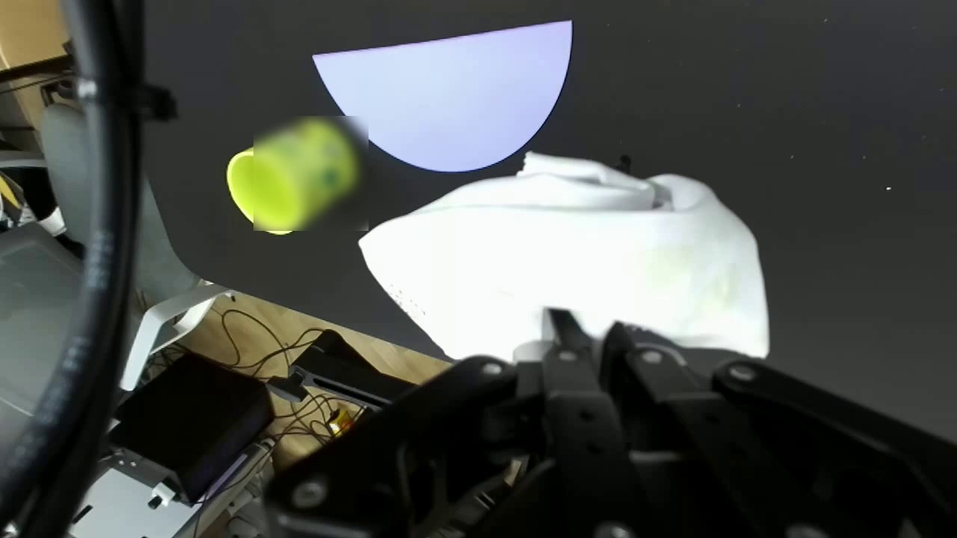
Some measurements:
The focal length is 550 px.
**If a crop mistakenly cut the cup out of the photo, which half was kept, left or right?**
Right.

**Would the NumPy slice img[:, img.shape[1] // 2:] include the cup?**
No.

